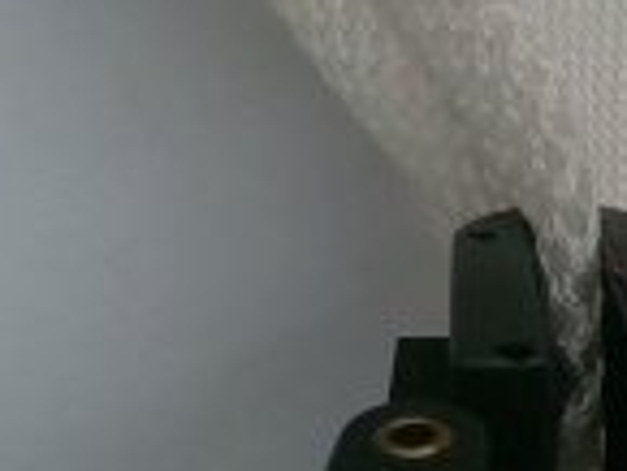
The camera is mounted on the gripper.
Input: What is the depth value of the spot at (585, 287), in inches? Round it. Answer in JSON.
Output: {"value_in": 4}
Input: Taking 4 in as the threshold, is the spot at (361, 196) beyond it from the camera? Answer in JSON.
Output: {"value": true}
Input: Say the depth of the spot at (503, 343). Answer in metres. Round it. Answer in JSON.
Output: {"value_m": 0.08}
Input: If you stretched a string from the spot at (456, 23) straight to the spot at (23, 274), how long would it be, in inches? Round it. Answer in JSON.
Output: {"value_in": 3}
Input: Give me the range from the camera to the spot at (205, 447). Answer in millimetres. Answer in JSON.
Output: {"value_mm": 145}
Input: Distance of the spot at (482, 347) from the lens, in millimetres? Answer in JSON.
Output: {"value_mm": 79}
